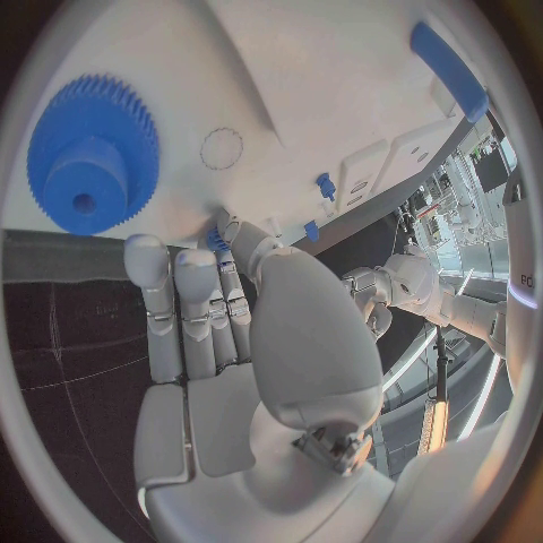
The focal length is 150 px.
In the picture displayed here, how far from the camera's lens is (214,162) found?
0.258 ft

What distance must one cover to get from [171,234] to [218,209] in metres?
0.05

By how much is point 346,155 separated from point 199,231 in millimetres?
150

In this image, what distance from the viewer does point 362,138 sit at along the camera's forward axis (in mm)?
98

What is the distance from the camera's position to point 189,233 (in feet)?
0.43

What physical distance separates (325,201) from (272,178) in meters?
0.11

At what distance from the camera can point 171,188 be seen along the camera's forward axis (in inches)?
3.10

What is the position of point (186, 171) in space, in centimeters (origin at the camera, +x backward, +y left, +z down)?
(-7.4, 4.6, -4.6)

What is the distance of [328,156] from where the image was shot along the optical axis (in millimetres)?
111

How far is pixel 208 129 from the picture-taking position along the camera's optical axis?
5.9 cm

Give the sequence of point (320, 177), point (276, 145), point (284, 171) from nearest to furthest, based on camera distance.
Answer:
point (276, 145), point (284, 171), point (320, 177)

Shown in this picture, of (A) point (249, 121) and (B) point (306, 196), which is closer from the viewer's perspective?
(A) point (249, 121)

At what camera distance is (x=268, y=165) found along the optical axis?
0.10 metres

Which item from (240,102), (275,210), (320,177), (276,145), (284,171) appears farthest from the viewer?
(275,210)

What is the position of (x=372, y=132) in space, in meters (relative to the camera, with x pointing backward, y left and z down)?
(-0.092, -0.092, -0.095)

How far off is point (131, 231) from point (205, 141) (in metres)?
0.08

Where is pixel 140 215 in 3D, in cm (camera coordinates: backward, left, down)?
(-8.1, 8.6, -3.0)

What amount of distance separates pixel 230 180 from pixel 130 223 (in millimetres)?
77

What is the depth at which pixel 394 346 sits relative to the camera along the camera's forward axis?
1003 mm

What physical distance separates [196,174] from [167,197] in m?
0.02

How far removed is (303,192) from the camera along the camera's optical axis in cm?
15.4

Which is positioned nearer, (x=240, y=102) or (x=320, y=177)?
(x=240, y=102)

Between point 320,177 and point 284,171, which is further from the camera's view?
point 320,177
